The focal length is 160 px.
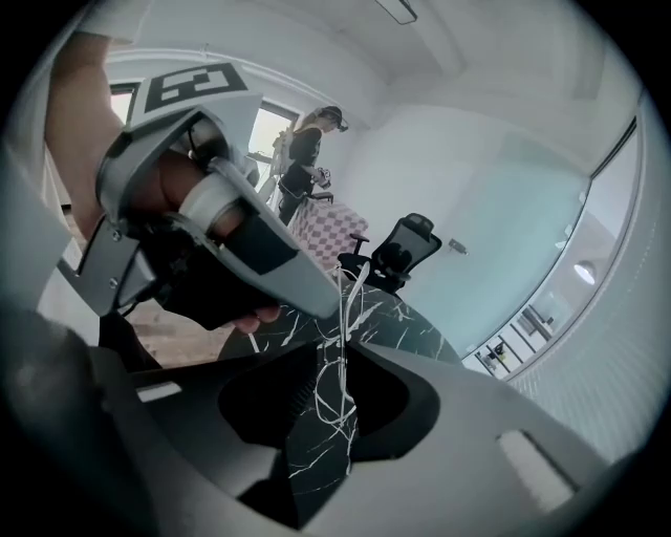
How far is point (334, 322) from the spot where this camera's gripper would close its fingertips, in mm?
366

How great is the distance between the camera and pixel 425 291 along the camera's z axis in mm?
1613

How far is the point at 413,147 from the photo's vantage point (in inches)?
65.03

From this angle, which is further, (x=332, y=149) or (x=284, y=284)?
(x=332, y=149)

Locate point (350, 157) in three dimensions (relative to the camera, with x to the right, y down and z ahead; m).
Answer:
(0.286, -1.936, 2.522)

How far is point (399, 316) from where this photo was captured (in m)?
0.590

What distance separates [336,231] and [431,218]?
1.096 m

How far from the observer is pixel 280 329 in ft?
1.200

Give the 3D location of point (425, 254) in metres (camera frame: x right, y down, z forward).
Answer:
(0.834, -0.093, 1.332)

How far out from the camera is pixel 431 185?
1541mm

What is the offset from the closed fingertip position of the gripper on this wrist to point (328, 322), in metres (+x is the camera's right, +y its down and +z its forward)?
(-0.011, 0.118, 0.338)

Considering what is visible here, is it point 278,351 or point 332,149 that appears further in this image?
point 332,149

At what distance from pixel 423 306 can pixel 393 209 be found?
127.1cm

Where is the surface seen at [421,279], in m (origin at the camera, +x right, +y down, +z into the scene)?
(0.991, 0.173, 1.646)

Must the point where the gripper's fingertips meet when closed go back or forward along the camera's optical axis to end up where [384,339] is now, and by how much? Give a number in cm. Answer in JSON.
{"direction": "forward", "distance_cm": 35.5}

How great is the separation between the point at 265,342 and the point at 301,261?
1.082ft

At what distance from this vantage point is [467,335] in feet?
4.094

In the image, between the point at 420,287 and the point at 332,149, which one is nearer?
the point at 420,287

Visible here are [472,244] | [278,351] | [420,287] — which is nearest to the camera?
[278,351]

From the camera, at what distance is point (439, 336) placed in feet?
1.864

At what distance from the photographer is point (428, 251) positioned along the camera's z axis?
132.0 cm

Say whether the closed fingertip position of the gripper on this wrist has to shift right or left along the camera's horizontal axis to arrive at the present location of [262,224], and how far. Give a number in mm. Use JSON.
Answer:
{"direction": "left", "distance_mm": 29}

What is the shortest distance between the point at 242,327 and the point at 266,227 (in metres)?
0.087

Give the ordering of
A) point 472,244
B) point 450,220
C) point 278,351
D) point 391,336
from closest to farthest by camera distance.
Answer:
point 278,351
point 391,336
point 472,244
point 450,220

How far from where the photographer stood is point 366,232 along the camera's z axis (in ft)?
7.424

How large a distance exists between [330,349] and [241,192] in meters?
0.399
